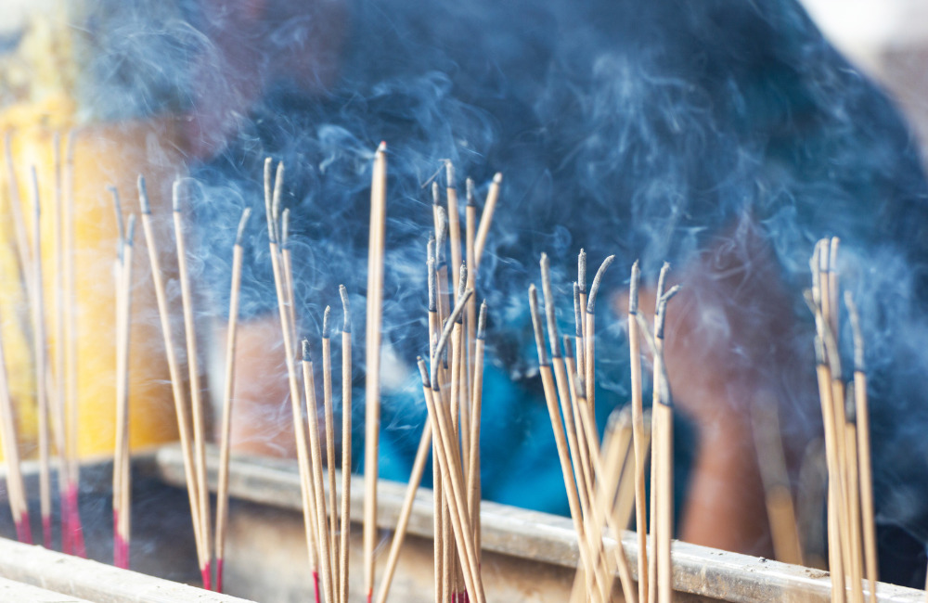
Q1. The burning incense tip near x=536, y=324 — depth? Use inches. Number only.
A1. 18.1

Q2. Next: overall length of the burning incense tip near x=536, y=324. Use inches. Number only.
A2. 1.6

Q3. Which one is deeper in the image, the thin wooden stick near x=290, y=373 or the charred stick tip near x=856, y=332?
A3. thin wooden stick

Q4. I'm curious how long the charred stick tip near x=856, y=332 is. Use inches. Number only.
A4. 1.3

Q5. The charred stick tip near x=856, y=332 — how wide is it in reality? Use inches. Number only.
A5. 0.2

